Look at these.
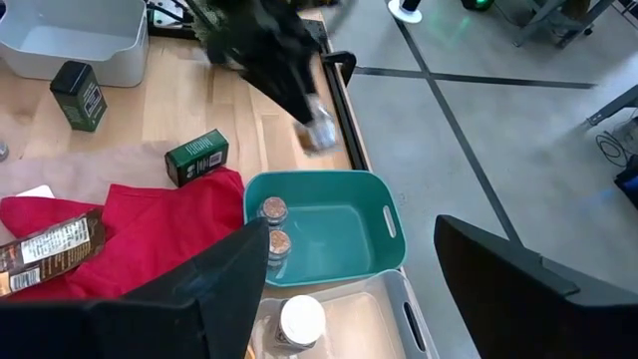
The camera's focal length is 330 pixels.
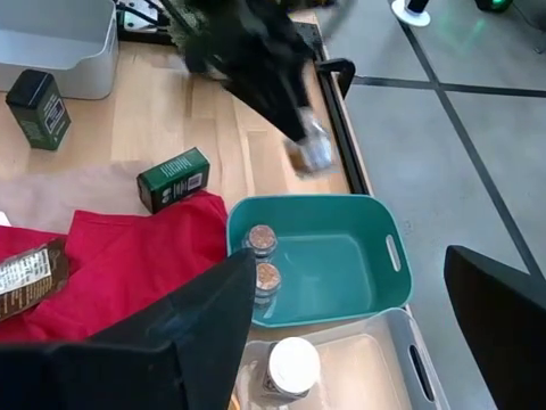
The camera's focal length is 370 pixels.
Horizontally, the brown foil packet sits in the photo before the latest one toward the left.
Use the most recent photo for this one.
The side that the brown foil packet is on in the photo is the left.
